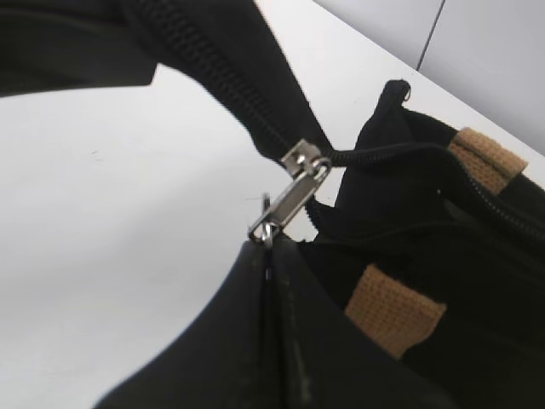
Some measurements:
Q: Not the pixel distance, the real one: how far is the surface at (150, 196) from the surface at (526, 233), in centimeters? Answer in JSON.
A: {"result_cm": 29.1}
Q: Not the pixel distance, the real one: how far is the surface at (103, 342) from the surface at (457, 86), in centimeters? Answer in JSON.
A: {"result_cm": 42.2}
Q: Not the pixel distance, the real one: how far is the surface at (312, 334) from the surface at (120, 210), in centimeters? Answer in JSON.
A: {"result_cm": 30.4}
